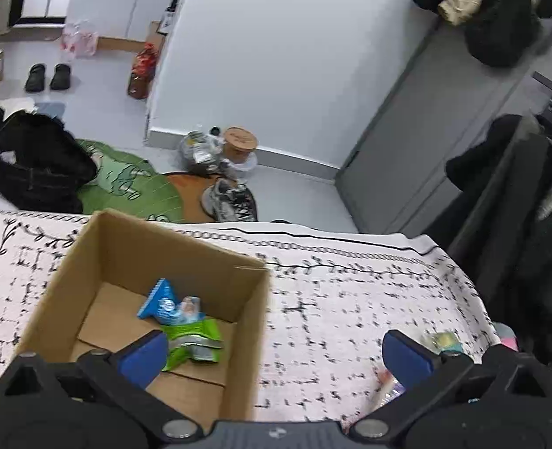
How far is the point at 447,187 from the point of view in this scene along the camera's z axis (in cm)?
102.0

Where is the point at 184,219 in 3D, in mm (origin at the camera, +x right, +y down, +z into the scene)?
(-286, -17, 1005)

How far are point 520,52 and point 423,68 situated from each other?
46.7 cm

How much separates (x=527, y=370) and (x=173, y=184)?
3.738ft

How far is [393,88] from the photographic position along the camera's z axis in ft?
4.228

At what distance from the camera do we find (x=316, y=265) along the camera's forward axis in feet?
1.349

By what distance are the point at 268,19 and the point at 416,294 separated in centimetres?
103.3

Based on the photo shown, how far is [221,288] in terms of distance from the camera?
0.911 feet

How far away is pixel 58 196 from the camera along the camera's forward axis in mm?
763

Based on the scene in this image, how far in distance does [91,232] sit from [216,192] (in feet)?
2.635

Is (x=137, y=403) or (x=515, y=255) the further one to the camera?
(x=515, y=255)

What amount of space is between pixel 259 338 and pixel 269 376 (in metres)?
0.105

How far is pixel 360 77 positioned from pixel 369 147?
32.7cm

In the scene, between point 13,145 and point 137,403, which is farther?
point 13,145

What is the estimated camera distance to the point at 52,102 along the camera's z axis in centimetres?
118.4

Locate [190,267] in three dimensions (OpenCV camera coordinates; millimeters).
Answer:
(-72, 36, 268)

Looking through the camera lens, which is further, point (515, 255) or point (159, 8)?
point (159, 8)

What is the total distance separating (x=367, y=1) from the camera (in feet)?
3.243

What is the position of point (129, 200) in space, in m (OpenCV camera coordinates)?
(-0.466, -0.085, 0.973)

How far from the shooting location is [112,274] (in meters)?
0.280

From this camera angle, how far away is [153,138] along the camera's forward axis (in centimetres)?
121.4

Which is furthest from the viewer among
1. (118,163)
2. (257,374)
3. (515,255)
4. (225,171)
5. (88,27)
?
(88,27)

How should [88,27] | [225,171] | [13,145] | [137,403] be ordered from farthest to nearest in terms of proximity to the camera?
1. [88,27]
2. [225,171]
3. [13,145]
4. [137,403]
